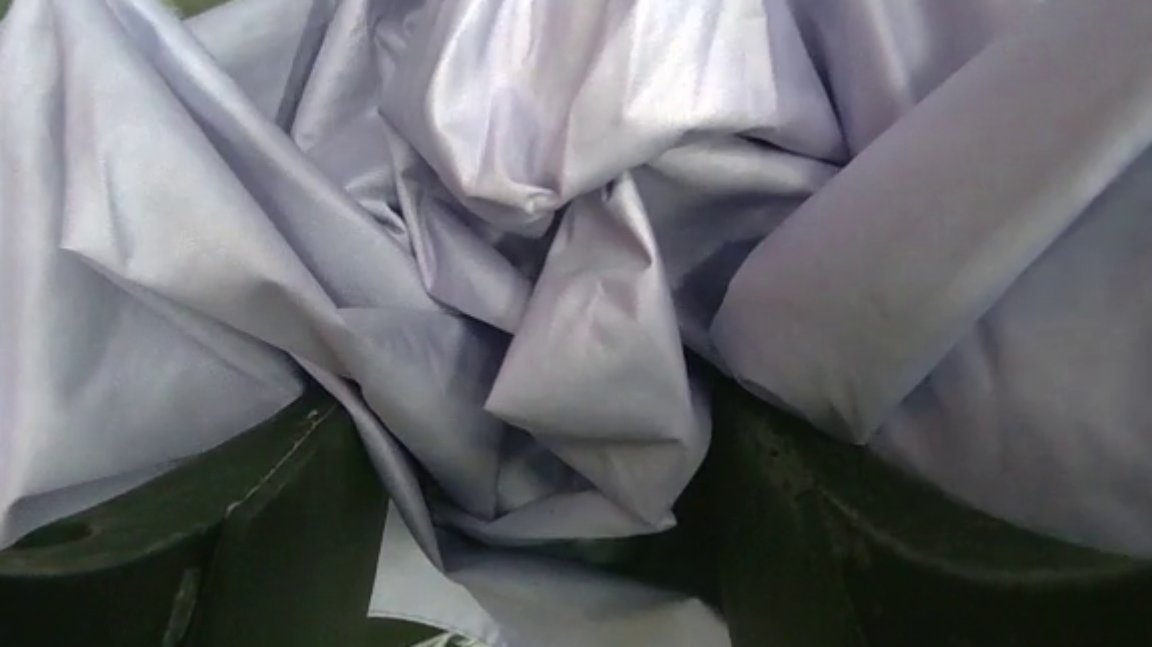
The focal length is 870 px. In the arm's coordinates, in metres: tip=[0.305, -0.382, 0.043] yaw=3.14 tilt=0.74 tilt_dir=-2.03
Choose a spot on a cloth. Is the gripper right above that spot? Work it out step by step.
Cloth: pixel (409, 187)
Spot straight below the gripper: (541, 369)
Offset right in the picture ≈ -0.023 m
Offset up in the picture ≈ 0.033 m
Picture right, in the arm's axes = (cos(yaw), sin(yaw)) = (cos(3.14), sin(3.14)) = (-1.000, 0.002)
Picture up, in the arm's axes = (-sin(yaw), cos(yaw)) = (-0.002, -1.000)
Move = offset right · picture right + offset up · picture up = -0.023 · (-1.000, 0.002) + 0.033 · (-0.002, -1.000) = (0.023, -0.033) m
New position = tip + move = (0.305, -0.382) + (0.023, -0.033) = (0.328, -0.415) m
Distance to move = √(0.023² + (-0.033)²) = 0.040 m
Lined up (within 0.02 m)? 0.040 ≥ 0.02, so no
